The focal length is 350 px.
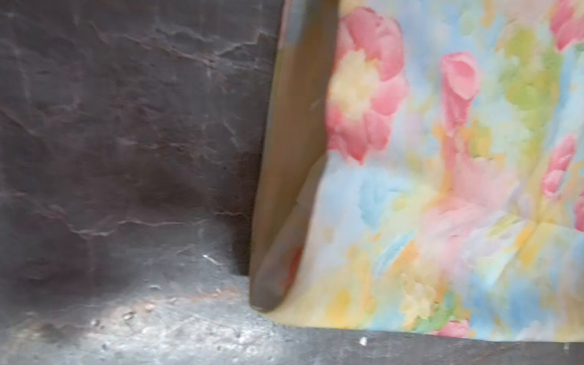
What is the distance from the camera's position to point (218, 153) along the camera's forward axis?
133mm

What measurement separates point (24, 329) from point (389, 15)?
159mm

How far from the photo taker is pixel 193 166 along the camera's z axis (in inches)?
5.08

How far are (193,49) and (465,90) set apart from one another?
114 mm

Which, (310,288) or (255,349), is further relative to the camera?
(255,349)

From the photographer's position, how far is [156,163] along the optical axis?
122 mm

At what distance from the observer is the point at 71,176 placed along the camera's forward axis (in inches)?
4.33

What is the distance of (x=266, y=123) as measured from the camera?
141 mm

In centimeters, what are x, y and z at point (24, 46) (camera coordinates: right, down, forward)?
(-7.9, -3.7, 10.1)

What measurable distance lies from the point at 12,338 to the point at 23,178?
51mm

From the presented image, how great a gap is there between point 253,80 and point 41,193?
0.082 meters

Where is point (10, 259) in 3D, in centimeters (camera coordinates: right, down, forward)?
(-9.1, 2.3, 10.4)

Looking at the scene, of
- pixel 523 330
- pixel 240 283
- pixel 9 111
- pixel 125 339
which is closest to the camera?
pixel 9 111

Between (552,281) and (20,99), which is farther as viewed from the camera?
(552,281)

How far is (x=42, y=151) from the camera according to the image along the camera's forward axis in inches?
4.15

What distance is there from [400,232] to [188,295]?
91 millimetres

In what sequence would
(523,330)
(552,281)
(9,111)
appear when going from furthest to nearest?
(552,281)
(523,330)
(9,111)

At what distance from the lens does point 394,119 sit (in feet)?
0.427

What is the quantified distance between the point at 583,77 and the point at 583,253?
0.486ft

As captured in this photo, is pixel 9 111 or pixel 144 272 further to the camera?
pixel 144 272

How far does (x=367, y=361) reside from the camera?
7.35 inches

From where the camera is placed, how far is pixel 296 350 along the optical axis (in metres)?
0.163

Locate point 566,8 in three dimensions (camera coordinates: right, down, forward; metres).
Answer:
(0.126, -0.074, 0.177)
